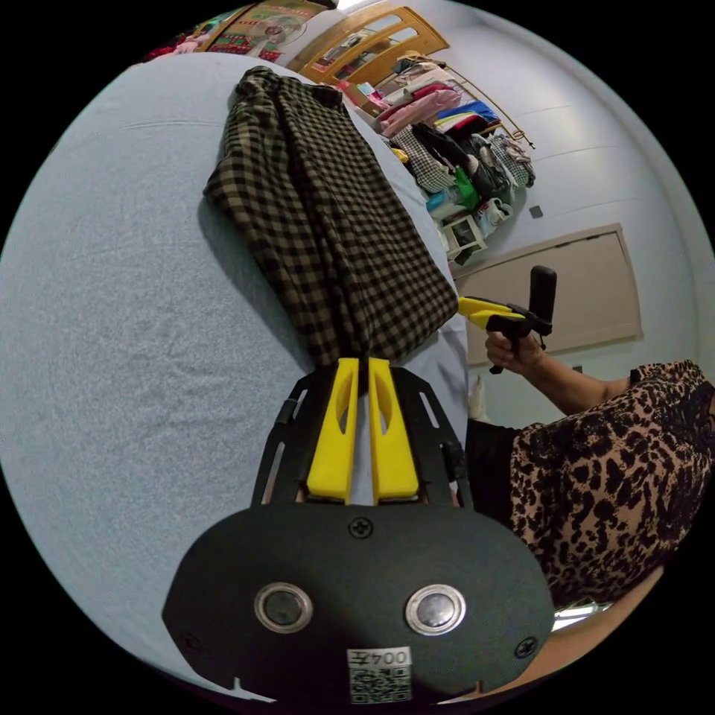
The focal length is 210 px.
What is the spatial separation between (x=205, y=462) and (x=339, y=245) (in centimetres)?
21.5

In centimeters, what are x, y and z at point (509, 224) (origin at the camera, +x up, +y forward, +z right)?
(143.3, 153.3, 153.5)

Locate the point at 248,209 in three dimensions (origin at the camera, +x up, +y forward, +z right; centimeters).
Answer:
(12.4, 12.7, -8.9)

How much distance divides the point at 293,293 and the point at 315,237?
0.07 m

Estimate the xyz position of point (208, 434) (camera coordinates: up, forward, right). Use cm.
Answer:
(-4.7, 11.7, -10.2)

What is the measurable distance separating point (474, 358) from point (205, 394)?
2.65 m

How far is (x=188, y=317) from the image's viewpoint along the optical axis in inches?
4.56

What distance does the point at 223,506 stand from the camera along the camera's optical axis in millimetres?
111

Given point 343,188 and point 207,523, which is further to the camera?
point 343,188

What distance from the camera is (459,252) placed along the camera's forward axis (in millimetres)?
1718

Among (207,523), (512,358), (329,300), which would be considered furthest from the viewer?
(512,358)

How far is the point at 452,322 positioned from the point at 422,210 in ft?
1.06

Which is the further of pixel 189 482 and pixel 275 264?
pixel 275 264

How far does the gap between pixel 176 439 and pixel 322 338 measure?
0.14 m

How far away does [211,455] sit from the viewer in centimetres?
11.5

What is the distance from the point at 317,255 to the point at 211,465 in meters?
0.20

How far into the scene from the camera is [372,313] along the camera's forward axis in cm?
21.9

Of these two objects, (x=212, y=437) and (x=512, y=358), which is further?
(x=512, y=358)

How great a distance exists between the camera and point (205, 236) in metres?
0.12

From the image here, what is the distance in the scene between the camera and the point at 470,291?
210.7cm

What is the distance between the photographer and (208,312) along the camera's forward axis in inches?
5.00

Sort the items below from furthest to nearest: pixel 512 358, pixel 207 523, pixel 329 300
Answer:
pixel 512 358
pixel 329 300
pixel 207 523

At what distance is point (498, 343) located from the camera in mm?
323
